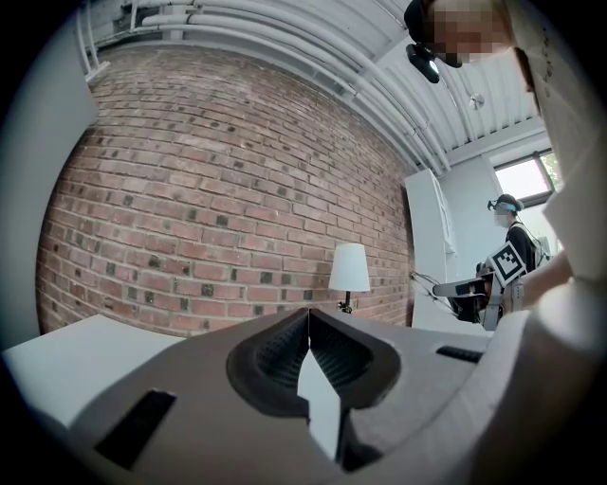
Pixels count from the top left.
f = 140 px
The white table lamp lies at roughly 476 mm from the camera.
